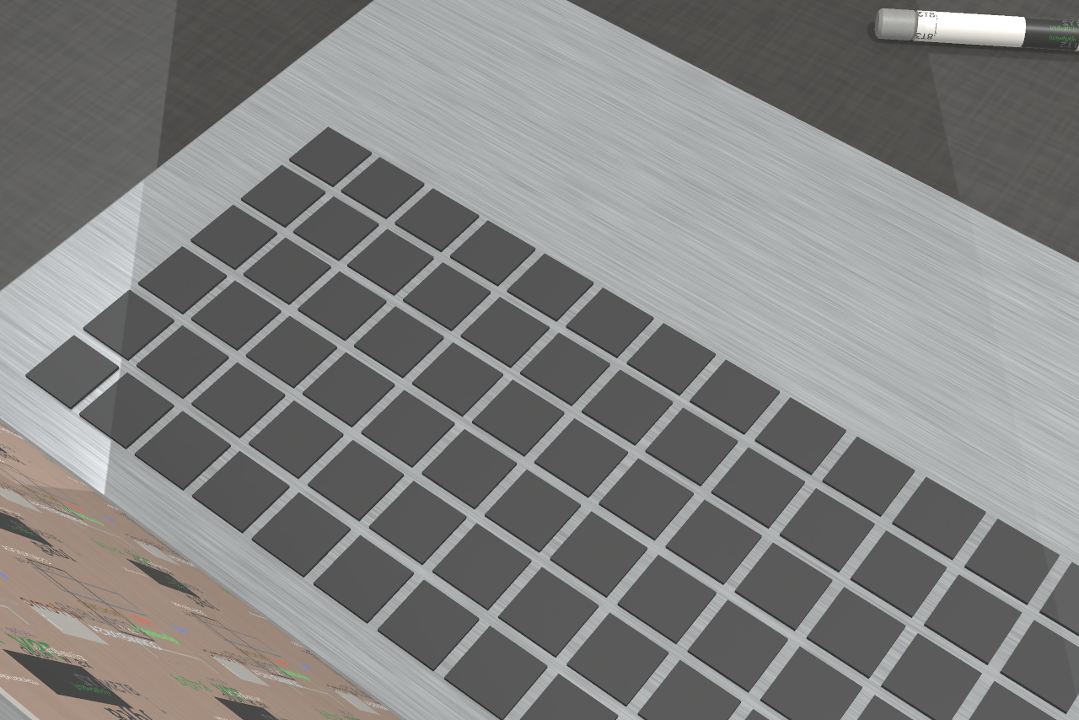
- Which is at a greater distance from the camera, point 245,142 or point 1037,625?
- Point 245,142 is farther.
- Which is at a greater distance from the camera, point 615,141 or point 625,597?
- Point 615,141 is farther.
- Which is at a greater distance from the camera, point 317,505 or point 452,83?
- Point 452,83 is farther.
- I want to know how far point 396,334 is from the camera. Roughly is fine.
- About 41 cm from the camera.
